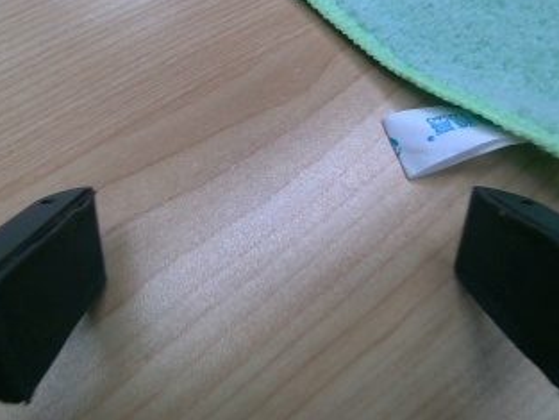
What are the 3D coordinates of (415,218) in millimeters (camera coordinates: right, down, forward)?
(36, 2, 107)

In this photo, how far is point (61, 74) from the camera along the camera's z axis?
4.61 inches

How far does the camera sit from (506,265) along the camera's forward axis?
78mm

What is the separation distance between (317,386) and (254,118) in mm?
74

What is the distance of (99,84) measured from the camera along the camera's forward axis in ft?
0.382

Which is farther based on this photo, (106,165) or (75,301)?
(106,165)

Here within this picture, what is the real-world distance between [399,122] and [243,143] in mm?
46

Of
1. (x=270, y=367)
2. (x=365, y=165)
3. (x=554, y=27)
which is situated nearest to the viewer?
(x=270, y=367)

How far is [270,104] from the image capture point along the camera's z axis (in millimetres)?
118

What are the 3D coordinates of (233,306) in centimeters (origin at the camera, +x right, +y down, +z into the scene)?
(-1.2, 2.4, 9.5)

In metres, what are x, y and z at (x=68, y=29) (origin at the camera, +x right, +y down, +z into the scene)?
(-0.070, -0.060, 0.124)

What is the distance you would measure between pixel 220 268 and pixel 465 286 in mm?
61

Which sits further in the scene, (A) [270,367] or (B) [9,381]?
(A) [270,367]

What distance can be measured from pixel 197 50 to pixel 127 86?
0.025 m

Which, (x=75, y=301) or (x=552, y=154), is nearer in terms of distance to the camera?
(x=75, y=301)

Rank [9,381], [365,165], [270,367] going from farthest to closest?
[365,165] > [270,367] > [9,381]

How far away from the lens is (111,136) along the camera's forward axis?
110mm

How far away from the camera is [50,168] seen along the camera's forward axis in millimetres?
105

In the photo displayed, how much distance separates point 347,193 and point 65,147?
0.267 ft

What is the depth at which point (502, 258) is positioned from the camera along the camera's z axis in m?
0.079

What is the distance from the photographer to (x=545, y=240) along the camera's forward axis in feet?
0.227

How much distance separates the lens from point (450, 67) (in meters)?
0.127

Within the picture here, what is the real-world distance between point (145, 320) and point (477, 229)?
0.078 m
